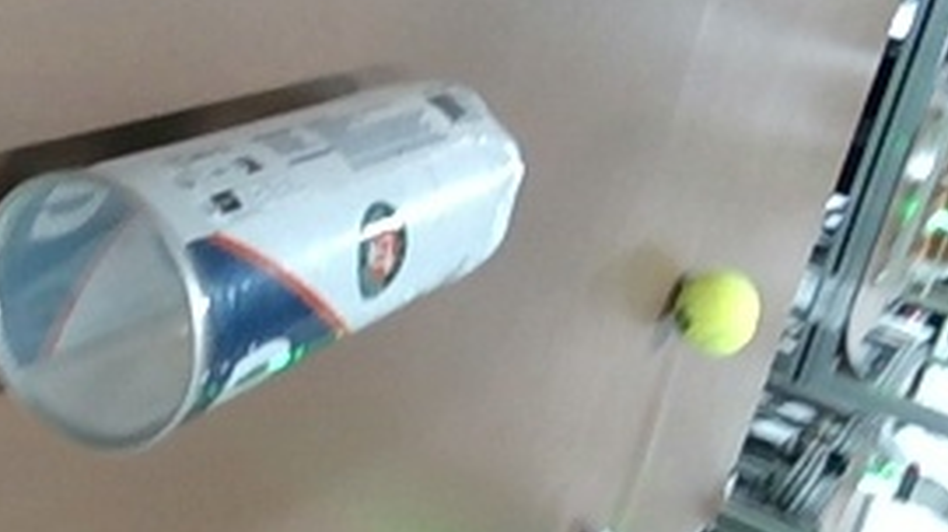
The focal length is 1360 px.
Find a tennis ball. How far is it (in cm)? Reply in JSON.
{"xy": [718, 306], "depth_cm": 107.9}
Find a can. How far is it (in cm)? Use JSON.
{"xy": [152, 281], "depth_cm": 34.9}
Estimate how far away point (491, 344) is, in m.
0.752
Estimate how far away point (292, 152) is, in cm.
40.2
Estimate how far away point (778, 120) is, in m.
1.192
